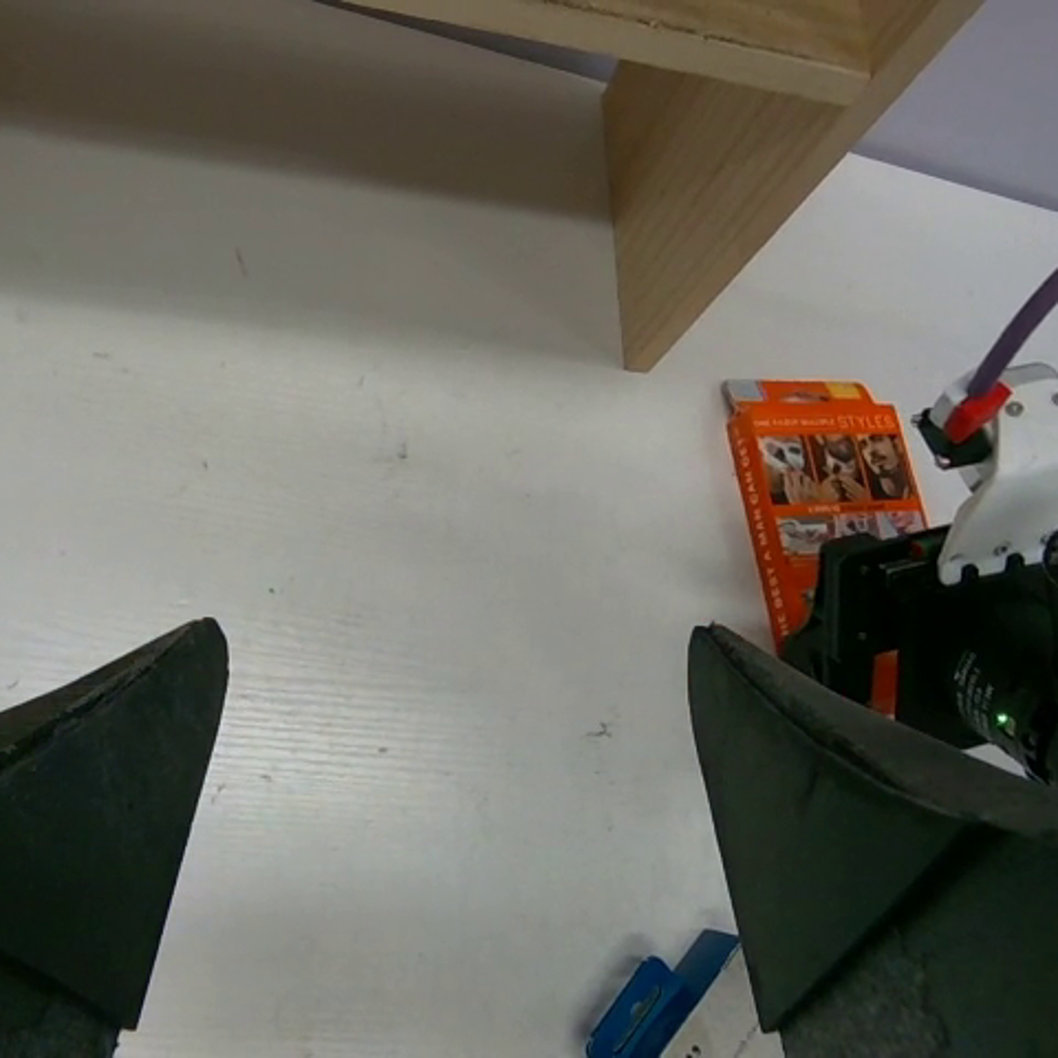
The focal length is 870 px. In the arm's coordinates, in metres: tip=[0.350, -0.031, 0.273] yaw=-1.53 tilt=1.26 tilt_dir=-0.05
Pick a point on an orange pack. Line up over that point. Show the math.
Orange pack: at (818, 452)
Spot straight below the gripper: (330, 773)
Offset right in the picture ~ 0.249 m
Offset up in the picture ~ 0.176 m
Picture right, in the arm's axes = (cos(yaw), sin(yaw)) = (cos(-1.53), sin(-1.53)) = (0.041, -0.999)
Picture up, in the arm's axes = (-sin(yaw), cos(yaw)) = (0.999, 0.041)
Move = offset right * picture right + offset up * picture up = 0.249 * (0.041, -0.999) + 0.176 * (0.999, 0.041) = (0.186, -0.242) m
New position = tip + move = (0.350, -0.031) + (0.186, -0.242) = (0.536, -0.273) m
Distance to move = sqrt(0.186**2 + (-0.242)**2) = 0.305 m
Lined up already (within 0.02 m)? 0.305 >= 0.02, so no
